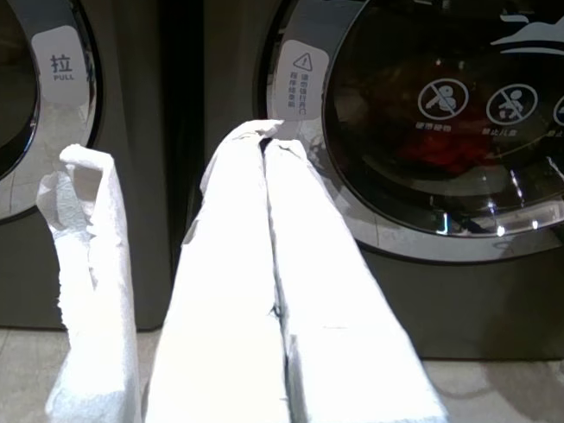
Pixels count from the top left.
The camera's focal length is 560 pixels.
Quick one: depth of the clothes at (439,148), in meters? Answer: 0.720 meters.
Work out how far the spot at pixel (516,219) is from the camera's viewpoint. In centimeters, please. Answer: 80.0 centimeters.
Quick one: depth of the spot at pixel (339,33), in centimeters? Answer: 58.7 centimeters.
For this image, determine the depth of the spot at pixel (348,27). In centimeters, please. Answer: 58.3 centimeters.
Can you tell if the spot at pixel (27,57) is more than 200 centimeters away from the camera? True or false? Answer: False.
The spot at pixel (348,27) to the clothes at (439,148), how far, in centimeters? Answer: 21.4 centimeters.
